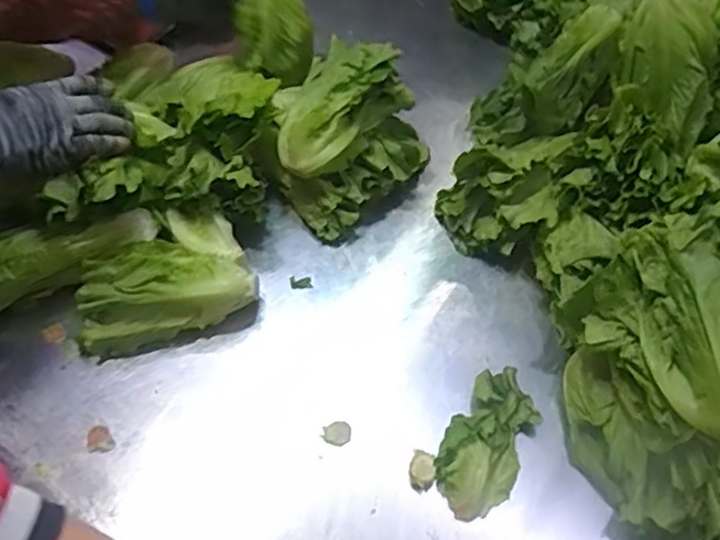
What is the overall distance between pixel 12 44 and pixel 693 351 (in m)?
0.735

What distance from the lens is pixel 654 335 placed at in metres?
0.493

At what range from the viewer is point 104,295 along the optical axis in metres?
0.587

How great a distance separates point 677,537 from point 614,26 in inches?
20.33

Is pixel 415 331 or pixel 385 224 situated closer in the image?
pixel 415 331

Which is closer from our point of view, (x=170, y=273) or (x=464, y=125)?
(x=170, y=273)

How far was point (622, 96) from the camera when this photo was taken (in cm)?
60.2

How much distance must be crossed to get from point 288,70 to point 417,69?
11.01 inches

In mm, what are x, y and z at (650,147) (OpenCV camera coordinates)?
(255, -107, 577)

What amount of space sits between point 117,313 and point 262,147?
0.710ft

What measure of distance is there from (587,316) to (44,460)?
1.493 feet

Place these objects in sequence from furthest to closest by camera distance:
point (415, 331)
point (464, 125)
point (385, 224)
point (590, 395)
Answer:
1. point (464, 125)
2. point (385, 224)
3. point (415, 331)
4. point (590, 395)

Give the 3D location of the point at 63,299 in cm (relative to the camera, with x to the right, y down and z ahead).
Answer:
(-27.8, 2.8, 62.5)

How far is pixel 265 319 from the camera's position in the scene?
0.621 m

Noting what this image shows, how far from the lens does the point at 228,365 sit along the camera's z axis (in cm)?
59.4

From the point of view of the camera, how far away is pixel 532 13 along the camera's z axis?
2.620 feet

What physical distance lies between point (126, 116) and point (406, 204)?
293 mm

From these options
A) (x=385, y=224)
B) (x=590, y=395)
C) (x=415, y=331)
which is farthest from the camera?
(x=385, y=224)

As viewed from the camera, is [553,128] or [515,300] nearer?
[515,300]

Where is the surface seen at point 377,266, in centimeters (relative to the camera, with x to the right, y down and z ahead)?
(1.7, -0.3, 66.1)

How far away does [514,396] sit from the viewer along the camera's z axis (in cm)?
56.3

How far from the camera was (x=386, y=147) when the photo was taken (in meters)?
0.681

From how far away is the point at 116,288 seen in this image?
588 mm
